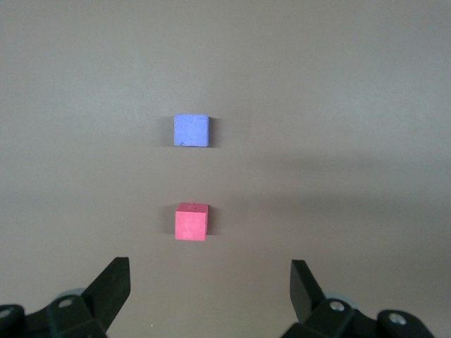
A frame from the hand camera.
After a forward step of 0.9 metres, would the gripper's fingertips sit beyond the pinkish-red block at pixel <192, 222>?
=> yes
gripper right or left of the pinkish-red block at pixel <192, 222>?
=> right
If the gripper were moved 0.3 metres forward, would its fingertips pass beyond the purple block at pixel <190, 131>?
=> no
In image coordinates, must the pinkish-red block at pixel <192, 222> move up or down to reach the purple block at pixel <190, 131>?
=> up
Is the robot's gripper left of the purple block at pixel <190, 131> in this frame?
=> no
